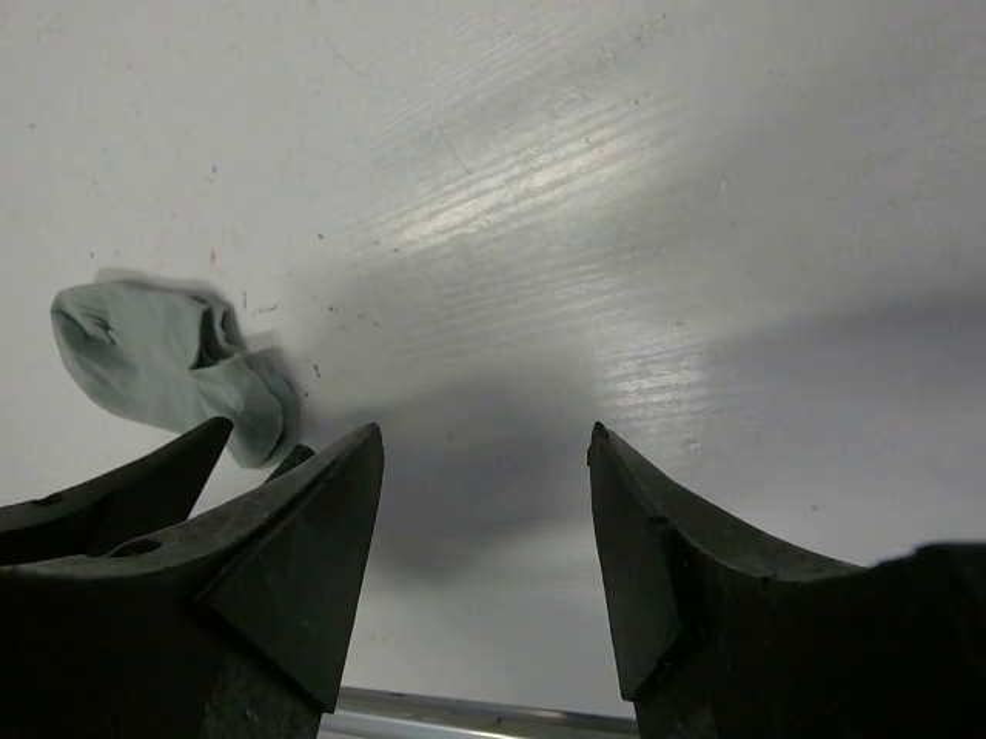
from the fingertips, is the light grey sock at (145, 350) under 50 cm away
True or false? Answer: true
